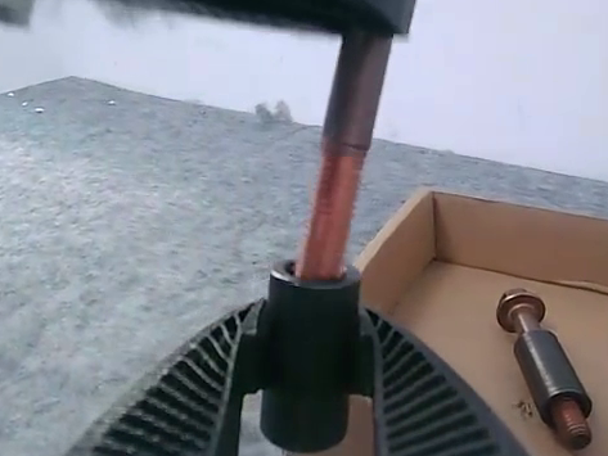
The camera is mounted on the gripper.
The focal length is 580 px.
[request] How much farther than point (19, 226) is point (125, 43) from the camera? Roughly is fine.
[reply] About 0.25 metres.
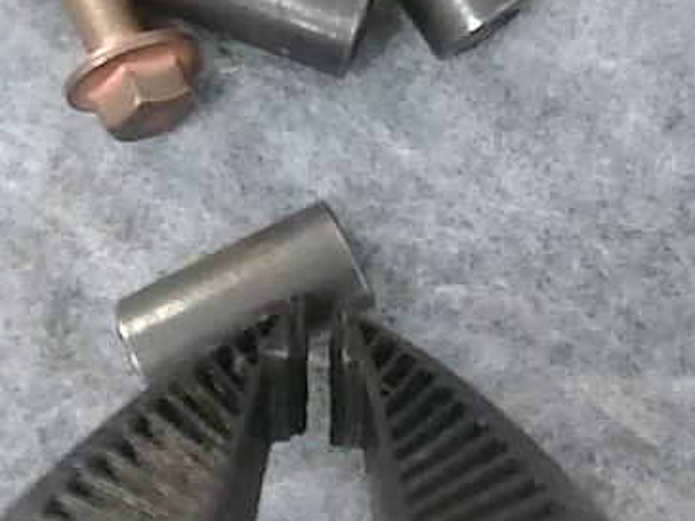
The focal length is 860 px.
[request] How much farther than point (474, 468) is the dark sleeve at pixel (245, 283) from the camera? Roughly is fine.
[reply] About 0.03 metres.
